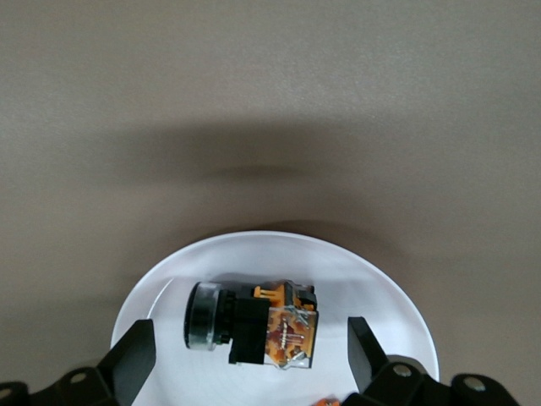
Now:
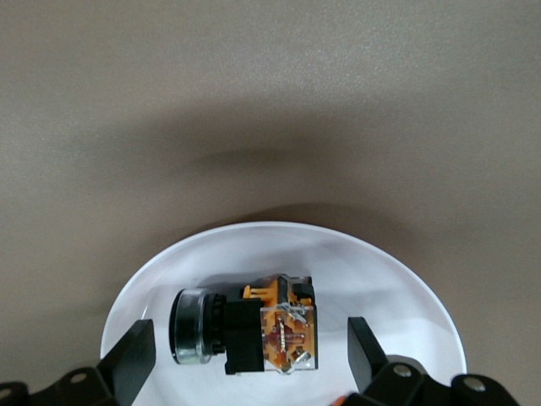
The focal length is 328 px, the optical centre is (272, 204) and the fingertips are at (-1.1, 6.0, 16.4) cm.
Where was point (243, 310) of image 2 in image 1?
[253, 307]
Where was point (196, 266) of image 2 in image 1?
[210, 263]
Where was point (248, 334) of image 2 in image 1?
[255, 328]
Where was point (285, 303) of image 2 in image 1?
[291, 305]
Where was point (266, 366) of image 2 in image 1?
[266, 360]
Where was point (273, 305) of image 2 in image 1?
[280, 306]
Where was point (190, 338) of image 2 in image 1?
[203, 326]
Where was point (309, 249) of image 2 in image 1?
[312, 260]
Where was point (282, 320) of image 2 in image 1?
[287, 320]
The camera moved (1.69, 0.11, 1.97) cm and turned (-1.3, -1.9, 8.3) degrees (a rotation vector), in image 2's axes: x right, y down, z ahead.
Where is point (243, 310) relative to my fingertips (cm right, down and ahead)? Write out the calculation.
In image 1: (253, 307)
Lens distortion: small
With the camera's turn undone = (253, 307) rotated by (1.3, 1.9, -8.3) degrees = (278, 300)
Parallax in x = 278 − 243 = 35 px
Pixels from centre = 278 − 272 = 6 px
Depth = (focal length × move right − pixels from centre × move ahead) / parallax = (328 × 1.69 − 6 × 1.97) / 35 = (554.32 − 11.82) / 35 = 542.5 / 35 = 15.5 cm
Right of the camera = (x − centre x) × depth / focal length = (243 − 272) × 15.5 / 328 = -1.4 cm
Down from the camera = (y − centre y) × depth / focal length = (310 − 204) × 15.5 / 328 = 5.0 cm
From the fingertips = (right, down, depth) − fingertips = (-1.4, 5.0, 15.5) − (-1.1, 6.0, 16.4) = (-0.3, -1.0, -0.9) cm
Between the fingers? maybe
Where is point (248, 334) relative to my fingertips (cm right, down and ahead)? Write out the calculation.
In image 1: (255, 328)
Lens distortion: small
With the camera's turn undone = (255, 328) rotated by (1.3, 1.9, -8.3) degrees = (283, 320)
Parallax in x = 283 − 248 = 35 px
Pixels from centre = 283 − 272 = 11 px
Depth = (focal length × move right − pixels from centre × move ahead) / parallax = (328 × 1.69 − 11 × 1.97) / 35 = (554.32 − 21.67) / 35 = 532.65 / 35 = 15.2 cm
Right of the camera = (x − centre x) × depth / focal length = (248 − 272) × 15.2 / 328 = -1.1 cm
Down from the camera = (y − centre y) × depth / focal length = (334 − 204) × 15.2 / 328 = 6.0 cm
From the fingertips = (right, down, depth) − fingertips = (-1.1, 6.0, 15.2) − (-1.1, 6.0, 16.4) = (0.0, 0.0, -1.2) cm
Between the fingers? yes
